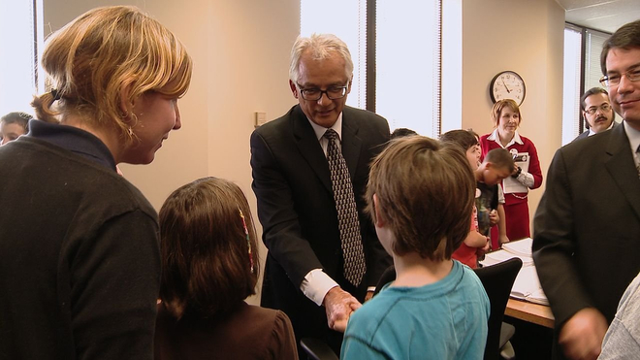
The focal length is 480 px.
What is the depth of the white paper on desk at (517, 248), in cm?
268.0
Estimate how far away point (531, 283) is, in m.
2.002
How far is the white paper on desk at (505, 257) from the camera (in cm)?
244.5
